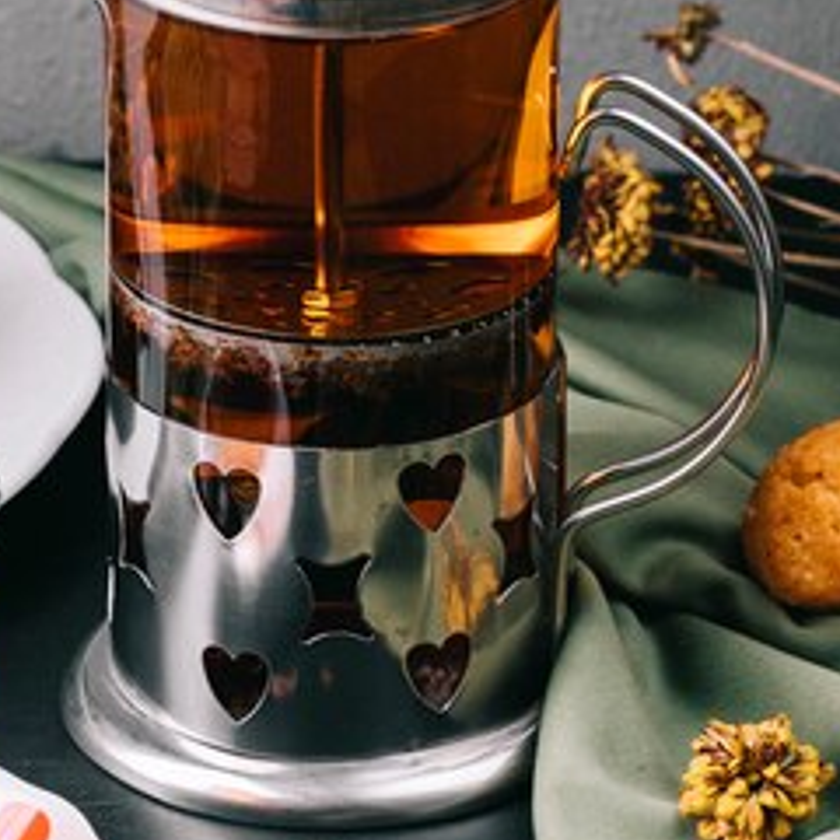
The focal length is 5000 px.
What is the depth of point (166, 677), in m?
0.97
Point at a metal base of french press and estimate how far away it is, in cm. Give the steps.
Position in the image: (323, 621)
Endpoints: (71, 673), (547, 579)
Size in the image = √((547 − 71)² + (673 − 579)²) = 485 px
Physical size ≈ 9.3 cm
Depth = focal length × physical size / size in the image = 5000 × 9.3 / 485 = 95.9 cm
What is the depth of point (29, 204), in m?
1.20
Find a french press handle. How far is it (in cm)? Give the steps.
Position in the image: (764, 267)
Endpoints: (670, 488), (687, 110)
Size in the image = √((687 − 670)² + (488 − 110)²) = 378 px
Physical size ≈ 7.4 cm
Depth = focal length × physical size / size in the image = 5000 × 7.4 / 378 = 97.9 cm
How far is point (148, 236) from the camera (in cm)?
95.0
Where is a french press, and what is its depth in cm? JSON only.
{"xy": [344, 260], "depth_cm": 93.4}
